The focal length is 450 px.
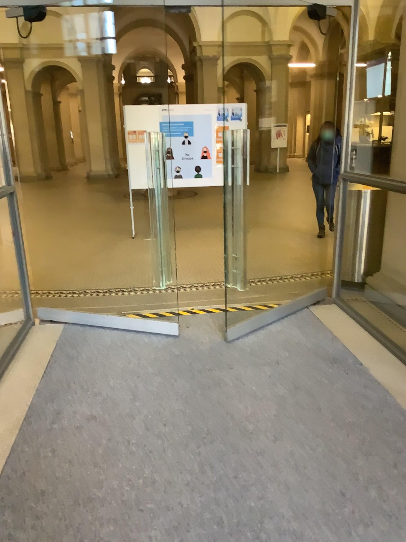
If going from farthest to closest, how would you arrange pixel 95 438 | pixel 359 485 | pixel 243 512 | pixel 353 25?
pixel 353 25 → pixel 95 438 → pixel 359 485 → pixel 243 512

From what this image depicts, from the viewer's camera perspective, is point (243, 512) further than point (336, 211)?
No

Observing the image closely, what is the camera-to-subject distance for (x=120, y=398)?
8.79 ft

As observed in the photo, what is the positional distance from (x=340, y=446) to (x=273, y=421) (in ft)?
1.23

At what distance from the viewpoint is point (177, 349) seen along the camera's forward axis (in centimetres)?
330

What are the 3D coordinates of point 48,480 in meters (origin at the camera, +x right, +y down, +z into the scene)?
(-0.70, 0.98, 2.04)

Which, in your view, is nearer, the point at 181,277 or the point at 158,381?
the point at 158,381

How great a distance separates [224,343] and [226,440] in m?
1.12

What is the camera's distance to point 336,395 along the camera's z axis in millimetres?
2629

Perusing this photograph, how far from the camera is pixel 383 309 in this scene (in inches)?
152

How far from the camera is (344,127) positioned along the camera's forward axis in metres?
3.71

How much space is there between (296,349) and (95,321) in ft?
5.44

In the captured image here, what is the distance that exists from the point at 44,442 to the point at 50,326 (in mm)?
1547

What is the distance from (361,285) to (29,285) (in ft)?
10.9

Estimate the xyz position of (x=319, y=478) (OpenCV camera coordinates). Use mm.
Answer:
(527, 959, 2014)

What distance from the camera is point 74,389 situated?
277 centimetres

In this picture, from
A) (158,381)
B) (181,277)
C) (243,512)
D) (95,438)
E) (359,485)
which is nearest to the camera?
(243,512)

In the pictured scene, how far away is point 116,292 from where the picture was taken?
441 centimetres

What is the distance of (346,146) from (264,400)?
90.2 inches

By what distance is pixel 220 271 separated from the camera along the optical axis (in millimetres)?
4945

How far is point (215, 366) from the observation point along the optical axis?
3025 mm

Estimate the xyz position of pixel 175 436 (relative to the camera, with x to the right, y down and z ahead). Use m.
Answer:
(-0.14, 0.89, 2.33)
